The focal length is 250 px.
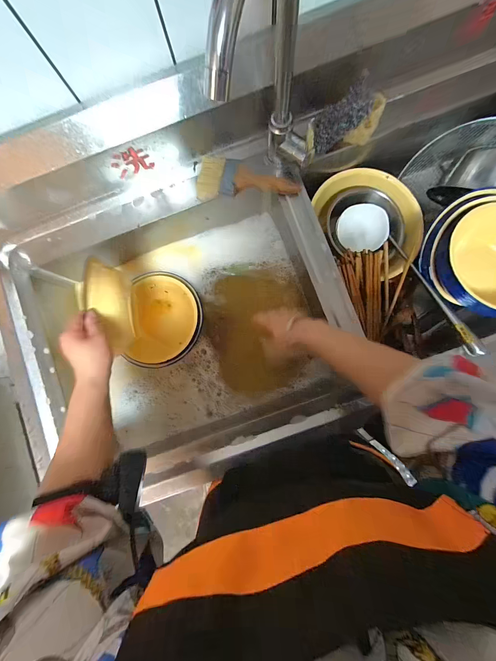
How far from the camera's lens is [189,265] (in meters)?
0.584

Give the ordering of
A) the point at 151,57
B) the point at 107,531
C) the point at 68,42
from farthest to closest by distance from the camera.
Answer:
1. the point at 151,57
2. the point at 68,42
3. the point at 107,531

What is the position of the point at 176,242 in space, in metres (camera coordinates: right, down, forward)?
(-0.161, -0.198, 0.568)

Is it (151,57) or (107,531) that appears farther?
(151,57)

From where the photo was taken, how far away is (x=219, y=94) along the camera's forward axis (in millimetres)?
226

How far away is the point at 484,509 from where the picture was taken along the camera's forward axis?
0.585 feet

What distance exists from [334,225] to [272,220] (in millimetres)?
146

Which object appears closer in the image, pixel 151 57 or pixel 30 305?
pixel 151 57

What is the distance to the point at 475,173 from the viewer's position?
0.513 metres

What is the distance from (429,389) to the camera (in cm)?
27.0

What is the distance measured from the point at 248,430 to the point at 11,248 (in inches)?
22.64

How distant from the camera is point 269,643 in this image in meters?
0.151

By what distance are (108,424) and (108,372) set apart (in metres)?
0.072

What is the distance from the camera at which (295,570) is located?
171 millimetres

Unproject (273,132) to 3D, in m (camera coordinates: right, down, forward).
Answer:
(0.042, -0.327, 0.420)

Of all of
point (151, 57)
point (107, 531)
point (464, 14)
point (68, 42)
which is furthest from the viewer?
point (464, 14)

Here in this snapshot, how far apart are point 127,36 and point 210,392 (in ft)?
1.895

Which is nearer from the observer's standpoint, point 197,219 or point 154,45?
point 154,45

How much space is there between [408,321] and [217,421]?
0.486 meters

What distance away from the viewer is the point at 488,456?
0.654ft

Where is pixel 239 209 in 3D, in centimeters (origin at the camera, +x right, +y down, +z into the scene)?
(-1.9, -26.0, 54.4)

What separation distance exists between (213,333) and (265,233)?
0.263m

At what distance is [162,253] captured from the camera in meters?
0.568
